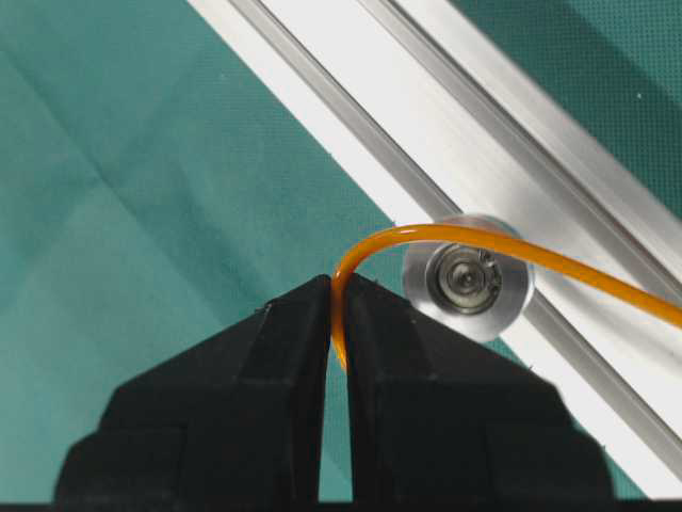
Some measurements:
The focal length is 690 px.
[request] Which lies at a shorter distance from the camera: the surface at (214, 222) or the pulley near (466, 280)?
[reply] the pulley near (466, 280)
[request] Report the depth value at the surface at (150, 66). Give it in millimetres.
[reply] 286 mm
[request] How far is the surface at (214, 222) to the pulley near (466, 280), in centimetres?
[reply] 14.1 cm
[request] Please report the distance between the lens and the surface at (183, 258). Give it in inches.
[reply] 11.5 in
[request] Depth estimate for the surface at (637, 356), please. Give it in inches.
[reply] 7.7 in
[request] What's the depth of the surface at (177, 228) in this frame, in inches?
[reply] 11.4 in
